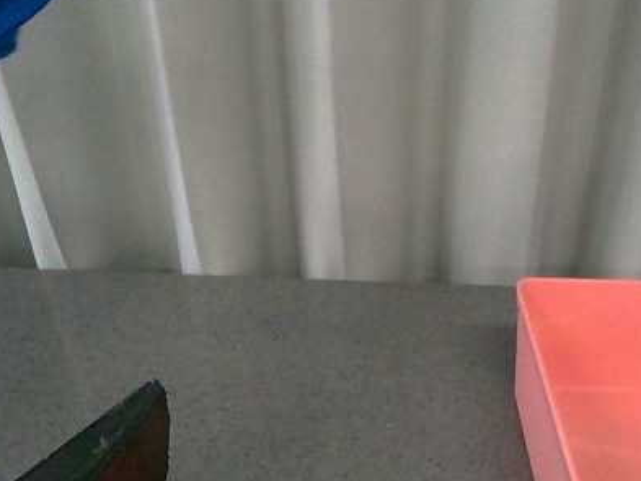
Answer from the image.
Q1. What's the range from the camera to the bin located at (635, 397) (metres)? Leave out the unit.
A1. 0.515

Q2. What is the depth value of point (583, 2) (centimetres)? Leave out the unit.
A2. 56.1

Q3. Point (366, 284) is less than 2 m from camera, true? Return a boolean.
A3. true

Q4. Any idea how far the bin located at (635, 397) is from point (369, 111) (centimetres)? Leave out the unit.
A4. 34.6

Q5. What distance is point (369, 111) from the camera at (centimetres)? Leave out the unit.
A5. 61.8

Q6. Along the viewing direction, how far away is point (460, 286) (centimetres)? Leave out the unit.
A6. 68.2

